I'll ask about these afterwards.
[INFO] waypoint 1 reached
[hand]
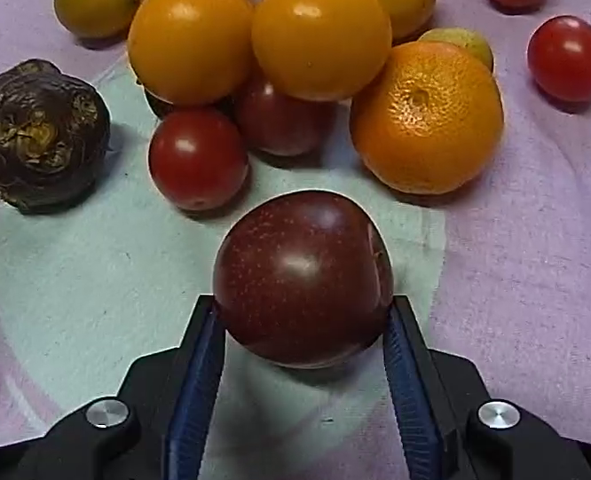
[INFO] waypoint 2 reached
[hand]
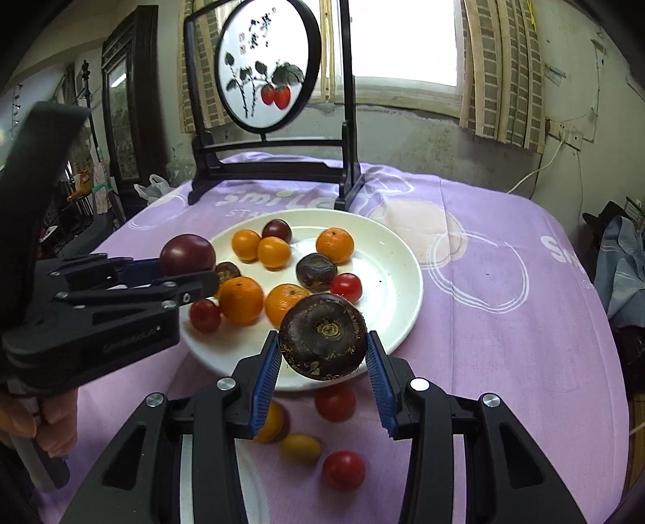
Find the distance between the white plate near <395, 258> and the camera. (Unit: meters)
Approximately 0.274 m.

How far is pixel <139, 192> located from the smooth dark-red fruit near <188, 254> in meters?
Approximately 1.291 m.

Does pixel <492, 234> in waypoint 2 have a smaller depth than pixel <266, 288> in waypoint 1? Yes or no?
No.

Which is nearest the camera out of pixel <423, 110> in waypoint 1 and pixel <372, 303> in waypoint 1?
Pixel <372, 303> in waypoint 1.

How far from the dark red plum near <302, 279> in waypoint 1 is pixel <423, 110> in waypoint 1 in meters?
Approximately 0.060 m.

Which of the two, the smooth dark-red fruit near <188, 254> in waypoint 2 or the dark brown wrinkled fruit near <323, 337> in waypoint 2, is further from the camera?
The smooth dark-red fruit.

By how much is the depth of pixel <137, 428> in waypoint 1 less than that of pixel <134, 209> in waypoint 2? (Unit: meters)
1.307 m.

